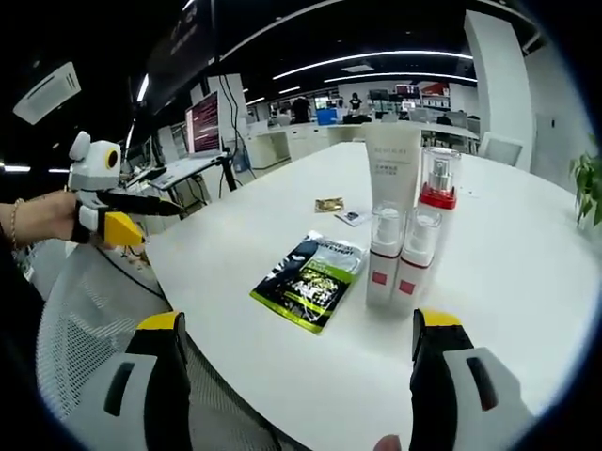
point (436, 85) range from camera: 135.1 inches
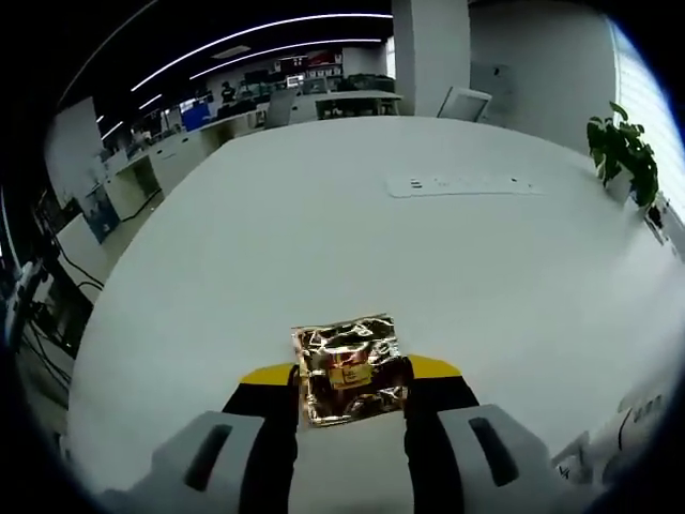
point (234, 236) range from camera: 9.4 inches
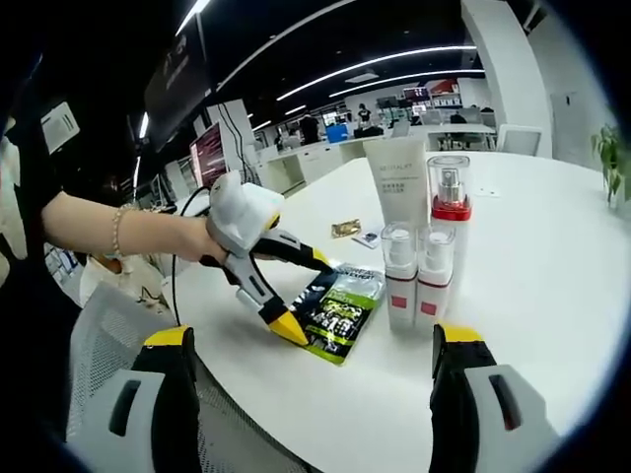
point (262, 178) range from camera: 147.5 inches
